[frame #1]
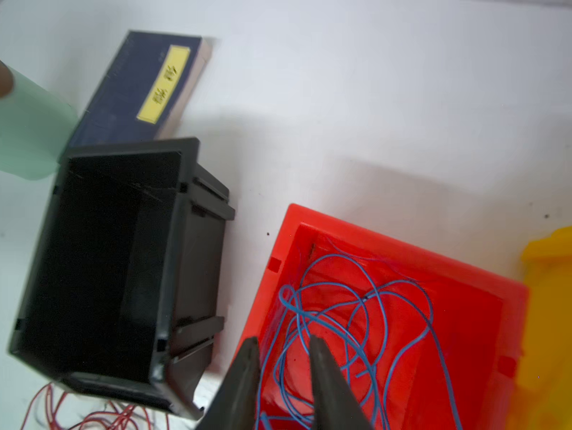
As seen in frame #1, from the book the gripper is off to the right.
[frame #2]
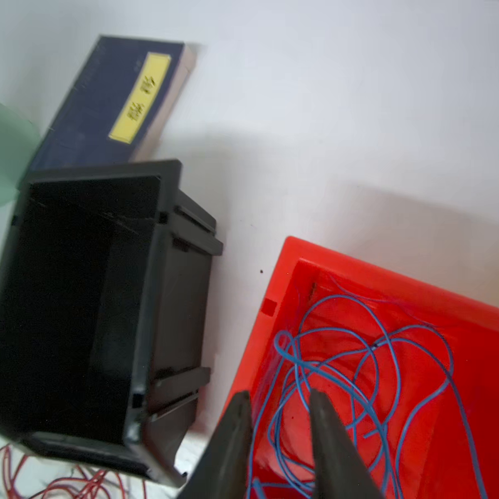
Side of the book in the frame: left.
